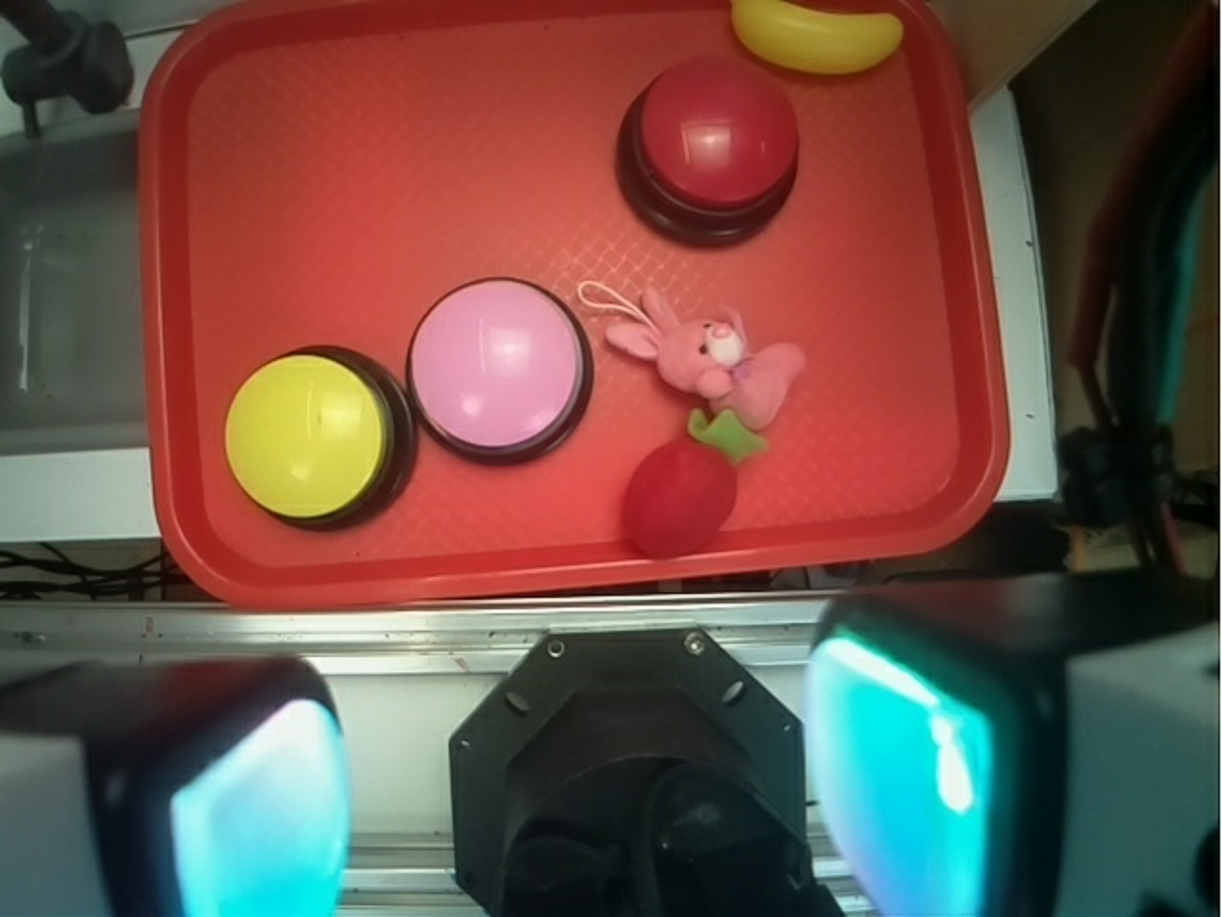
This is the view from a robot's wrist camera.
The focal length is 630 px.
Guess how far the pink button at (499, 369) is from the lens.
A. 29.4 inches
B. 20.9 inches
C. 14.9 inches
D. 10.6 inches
D
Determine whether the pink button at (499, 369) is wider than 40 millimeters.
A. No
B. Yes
B
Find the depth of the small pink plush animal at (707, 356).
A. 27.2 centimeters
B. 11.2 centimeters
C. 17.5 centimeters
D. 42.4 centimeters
A
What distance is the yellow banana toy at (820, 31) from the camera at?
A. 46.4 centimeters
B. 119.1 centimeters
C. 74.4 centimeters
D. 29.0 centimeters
D
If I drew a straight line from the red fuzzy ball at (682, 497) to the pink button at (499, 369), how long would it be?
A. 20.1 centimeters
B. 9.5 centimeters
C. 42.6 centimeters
B
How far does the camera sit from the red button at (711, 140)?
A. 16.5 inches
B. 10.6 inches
B
